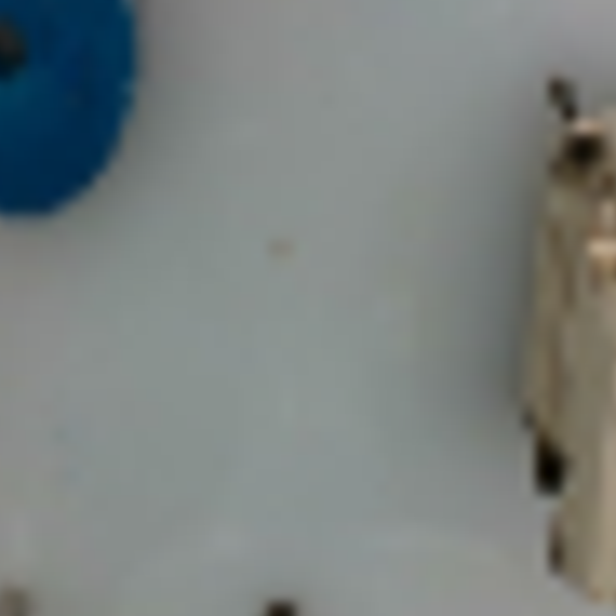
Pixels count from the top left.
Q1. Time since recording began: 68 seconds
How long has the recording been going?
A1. 68 seconds

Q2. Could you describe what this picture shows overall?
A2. A blurry close-up shows a mostly bare, pale grey surface. Part of a rounded blue object is in the upper left corner, and a beige, metallic-looking object with dark spots runs along the right edge. Small dark bits also peek in at the bottom.

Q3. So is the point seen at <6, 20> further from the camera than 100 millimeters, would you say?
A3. Yep

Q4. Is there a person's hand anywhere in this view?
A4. No, no hand is visible.

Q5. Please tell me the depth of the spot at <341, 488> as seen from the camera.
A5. 348 millimeters

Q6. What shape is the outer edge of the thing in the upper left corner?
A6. Its visible outer edge is curved and rounded.

